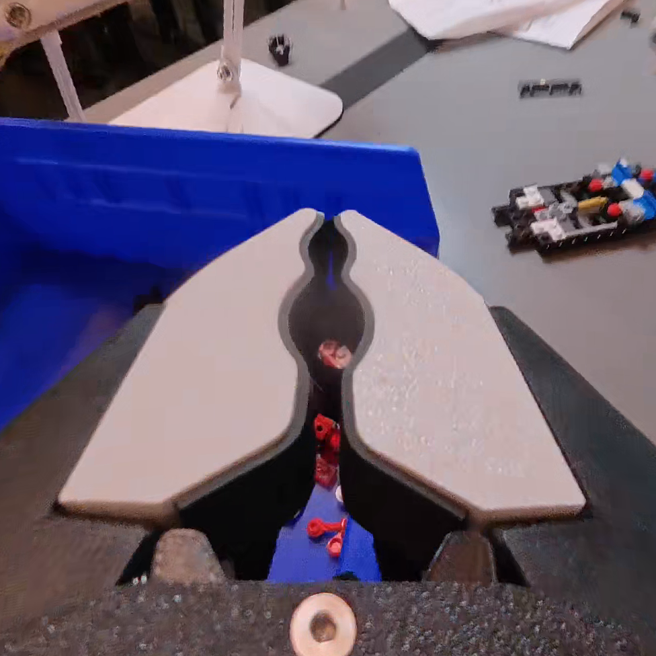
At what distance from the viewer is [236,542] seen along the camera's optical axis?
0.076 m

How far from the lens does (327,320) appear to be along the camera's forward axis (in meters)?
0.307

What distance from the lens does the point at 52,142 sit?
0.983 feet

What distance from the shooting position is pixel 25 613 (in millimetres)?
58

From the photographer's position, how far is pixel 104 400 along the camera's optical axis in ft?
0.256

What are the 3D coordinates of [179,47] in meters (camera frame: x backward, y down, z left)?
(-1.876, -1.048, 0.548)

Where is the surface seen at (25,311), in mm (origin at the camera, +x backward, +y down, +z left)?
(-350, -14, 193)

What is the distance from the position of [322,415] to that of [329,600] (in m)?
0.232

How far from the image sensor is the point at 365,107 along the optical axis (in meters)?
0.441

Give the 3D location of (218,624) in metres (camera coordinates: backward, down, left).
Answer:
(-0.053, 0.026, 0.010)

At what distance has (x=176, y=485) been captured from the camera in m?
0.068

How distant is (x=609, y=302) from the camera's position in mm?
309

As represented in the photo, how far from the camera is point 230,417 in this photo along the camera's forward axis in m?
0.076
